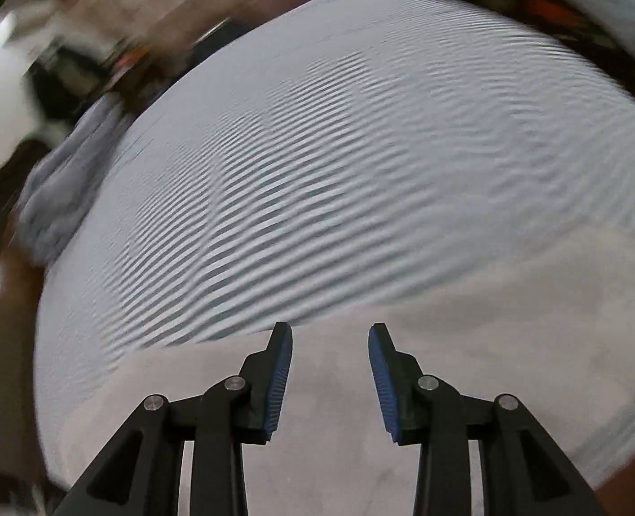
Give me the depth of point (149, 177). 19.9 inches
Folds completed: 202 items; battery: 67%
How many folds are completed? 202 items have been folded.
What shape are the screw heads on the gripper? The screw heads are round.
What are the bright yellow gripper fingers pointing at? The gripper fingers are black, and they point at pale fabric.
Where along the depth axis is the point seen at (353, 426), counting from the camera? 6.3 inches
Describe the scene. A black two-fingered gripper is held open over a pale beige cloth lying on a large striped grey-white fabric surface. A bunched grey cloth sits at the left edge, and the background has blurry, dark clutter.
